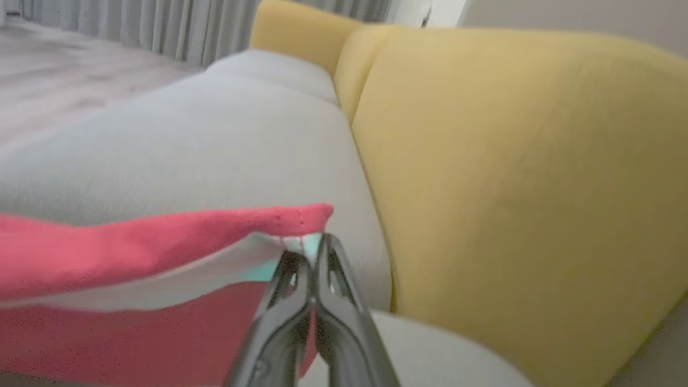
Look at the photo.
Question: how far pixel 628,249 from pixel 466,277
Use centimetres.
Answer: 17.5

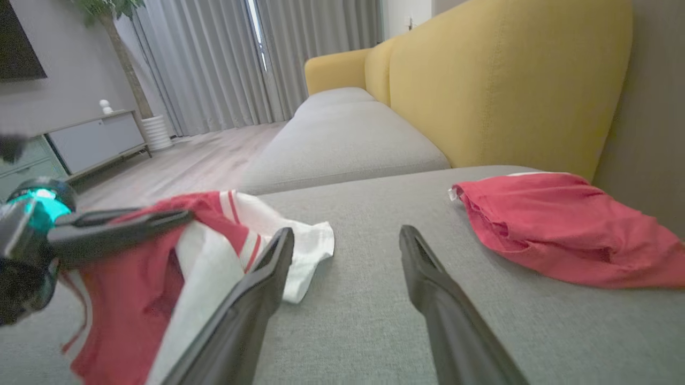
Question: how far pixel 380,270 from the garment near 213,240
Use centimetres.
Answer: 14.8

